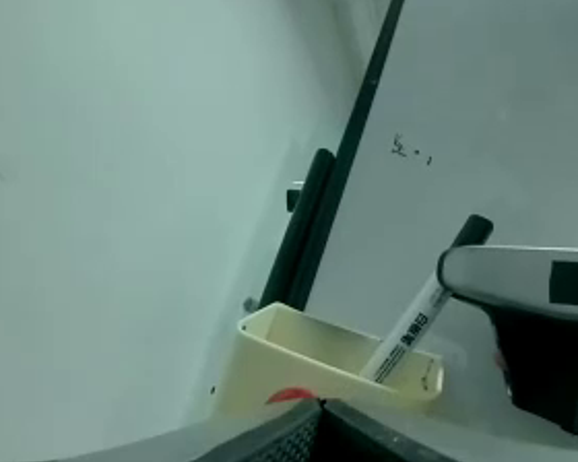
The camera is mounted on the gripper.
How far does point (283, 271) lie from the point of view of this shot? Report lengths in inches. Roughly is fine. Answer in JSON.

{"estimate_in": 11}

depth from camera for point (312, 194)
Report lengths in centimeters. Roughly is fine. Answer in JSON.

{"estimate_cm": 30}

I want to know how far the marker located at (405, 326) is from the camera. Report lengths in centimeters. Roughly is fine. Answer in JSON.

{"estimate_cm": 17}

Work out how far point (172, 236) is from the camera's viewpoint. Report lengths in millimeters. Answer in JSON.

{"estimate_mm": 1438}

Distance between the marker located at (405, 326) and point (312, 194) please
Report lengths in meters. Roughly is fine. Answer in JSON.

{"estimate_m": 0.17}

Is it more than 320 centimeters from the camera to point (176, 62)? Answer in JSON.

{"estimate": false}

